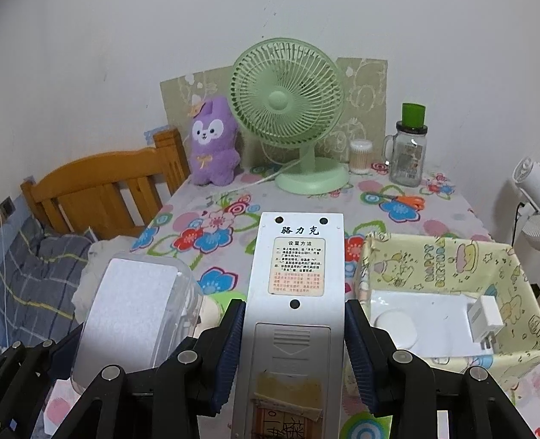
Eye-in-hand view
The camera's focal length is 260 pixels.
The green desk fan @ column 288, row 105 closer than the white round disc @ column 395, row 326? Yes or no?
no

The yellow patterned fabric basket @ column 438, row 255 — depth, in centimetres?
Maybe 25.4cm.

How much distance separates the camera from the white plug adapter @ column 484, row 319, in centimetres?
Close to 20.7cm.

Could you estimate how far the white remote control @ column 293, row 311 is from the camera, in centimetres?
About 10.6cm from the camera.

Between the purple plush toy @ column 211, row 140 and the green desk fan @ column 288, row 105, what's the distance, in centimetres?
roughly 25.2cm

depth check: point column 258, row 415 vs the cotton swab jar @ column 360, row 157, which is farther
The cotton swab jar @ column 360, row 157 is further away.

